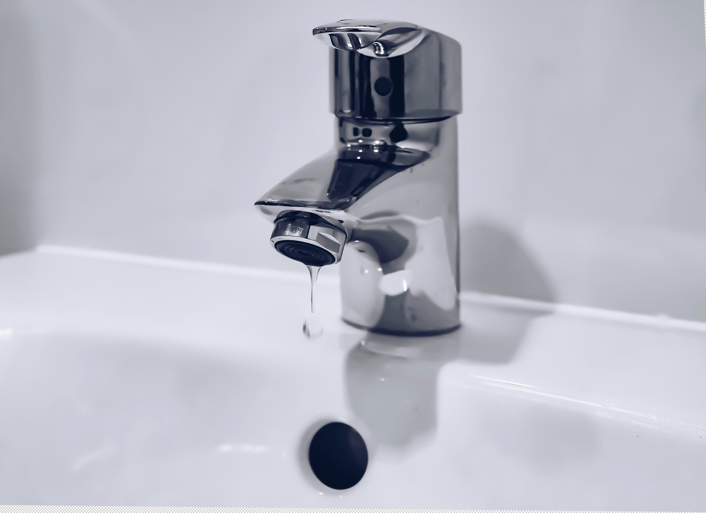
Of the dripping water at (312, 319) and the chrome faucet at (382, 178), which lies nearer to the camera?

The chrome faucet.

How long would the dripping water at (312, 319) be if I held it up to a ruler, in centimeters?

Roughly 3.1 cm.

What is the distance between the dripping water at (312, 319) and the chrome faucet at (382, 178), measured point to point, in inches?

Roughly 3.6 in.

